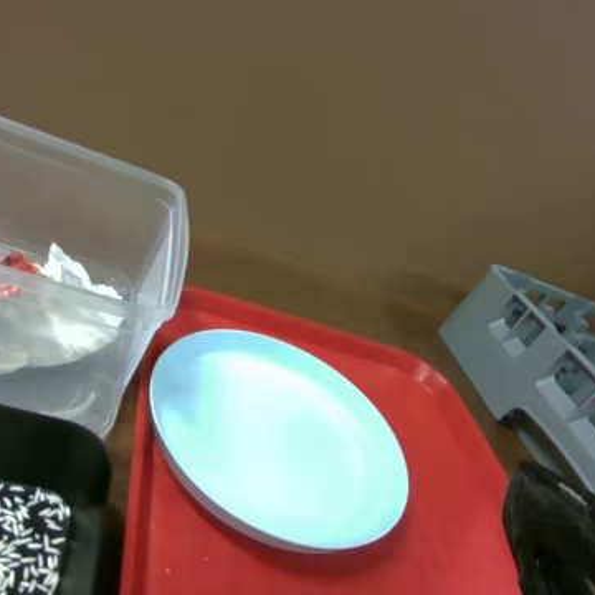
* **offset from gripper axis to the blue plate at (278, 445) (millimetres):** right by 20 and down by 176
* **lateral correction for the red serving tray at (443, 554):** right
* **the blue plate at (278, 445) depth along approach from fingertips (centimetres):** 21
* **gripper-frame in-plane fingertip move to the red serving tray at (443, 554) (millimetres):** right by 125 and down by 225
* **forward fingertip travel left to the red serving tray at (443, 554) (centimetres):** 16
